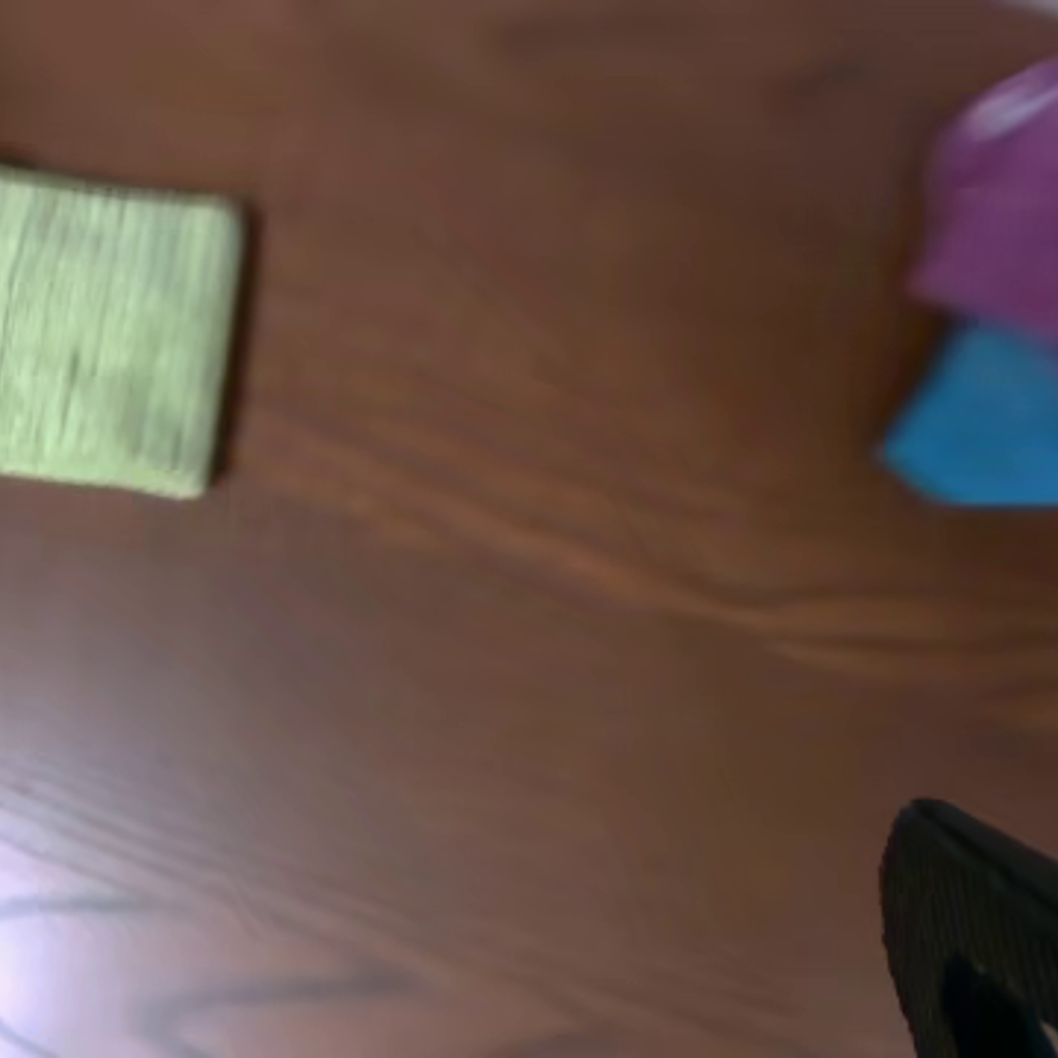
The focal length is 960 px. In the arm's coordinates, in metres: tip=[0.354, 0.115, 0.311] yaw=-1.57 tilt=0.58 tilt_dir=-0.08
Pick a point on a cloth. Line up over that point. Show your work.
Cloth: pixel (13, 339)
Going straight down, the gripper lands at: (367, 716)
Gap right in the picture ≈ -0.159 m
Gap up in the picture ≈ 0.163 m
Picture right, in the arm's axes = (cos(yaw), sin(yaw)) = (cos(-1.57), sin(-1.57)) = (0.001, -1.000)
Picture up, in the arm's axes = (-sin(yaw), cos(yaw)) = (1.000, 0.001)
Move = gap right · picture right + gap up · picture up = -0.159 · (0.001, -1.000) + 0.163 · (1.000, 0.001) = (0.163, 0.159) m
New position = tip + move = (0.354, 0.115) + (0.163, 0.159) = (0.517, 0.274) m
Length of the move = √(0.163² + 0.159²) = 0.228 m
Lined up already (within 0.02 m)? 0.228 ≥ 0.02, so no
